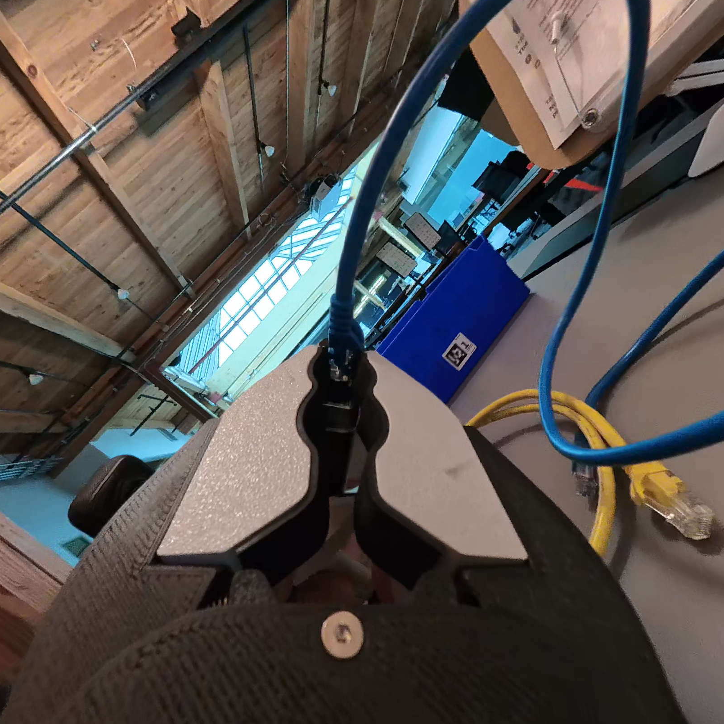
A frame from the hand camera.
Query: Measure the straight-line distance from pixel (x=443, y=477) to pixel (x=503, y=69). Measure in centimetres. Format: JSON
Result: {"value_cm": 45.5}
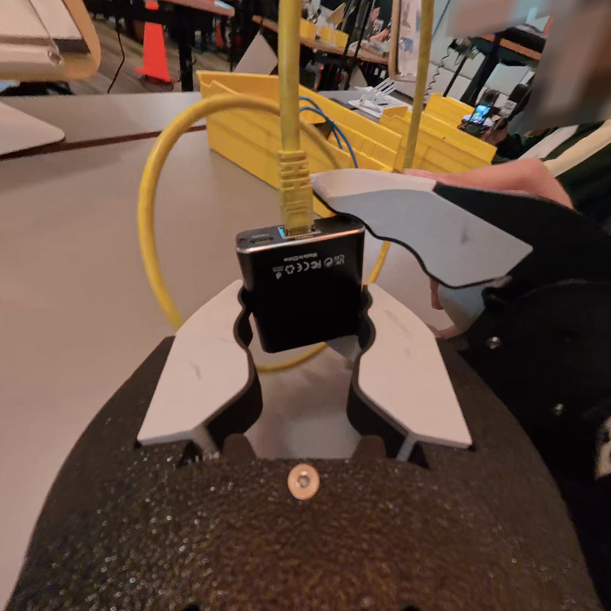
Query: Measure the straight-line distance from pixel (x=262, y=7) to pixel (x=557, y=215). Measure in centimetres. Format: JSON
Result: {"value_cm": 401.8}
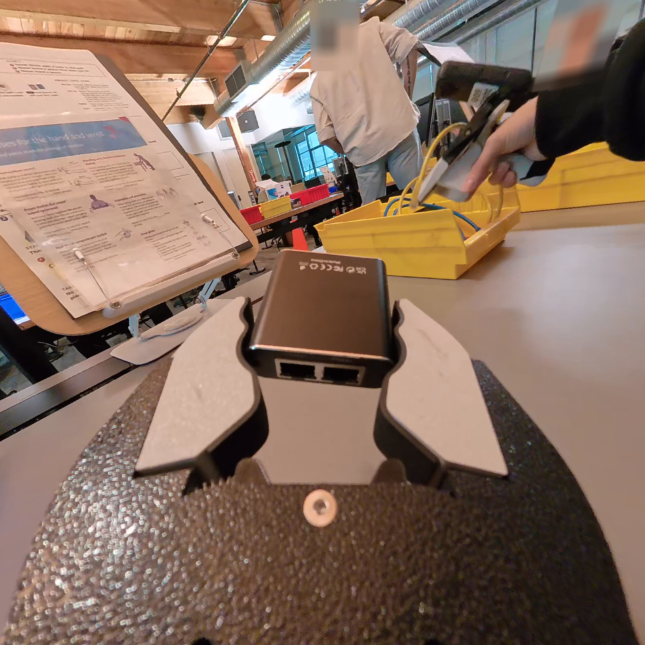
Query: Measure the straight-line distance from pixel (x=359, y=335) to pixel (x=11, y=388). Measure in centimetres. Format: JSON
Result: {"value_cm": 326.2}
